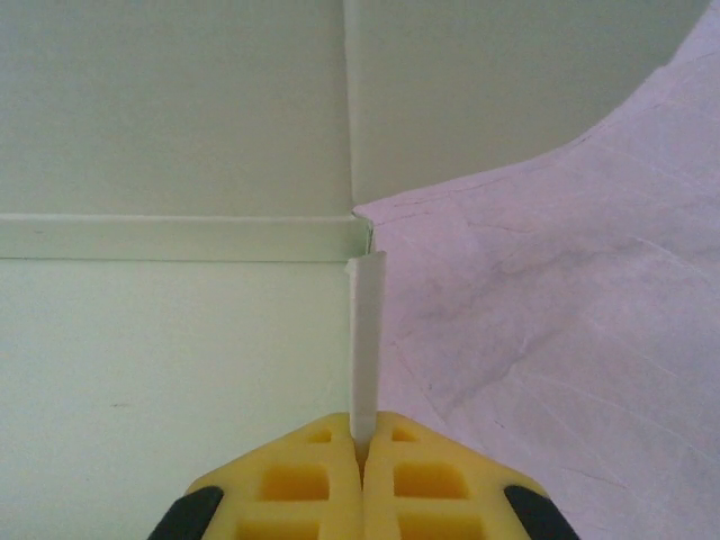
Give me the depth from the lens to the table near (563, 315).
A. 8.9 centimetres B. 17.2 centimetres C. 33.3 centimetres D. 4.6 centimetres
B
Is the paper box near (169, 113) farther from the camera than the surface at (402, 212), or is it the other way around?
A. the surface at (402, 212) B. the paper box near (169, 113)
A
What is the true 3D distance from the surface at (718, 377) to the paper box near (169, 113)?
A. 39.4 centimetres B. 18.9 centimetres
B
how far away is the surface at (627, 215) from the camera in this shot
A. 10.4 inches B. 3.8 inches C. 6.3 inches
C
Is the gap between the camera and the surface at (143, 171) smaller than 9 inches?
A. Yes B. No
A
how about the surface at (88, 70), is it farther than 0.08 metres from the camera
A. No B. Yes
B
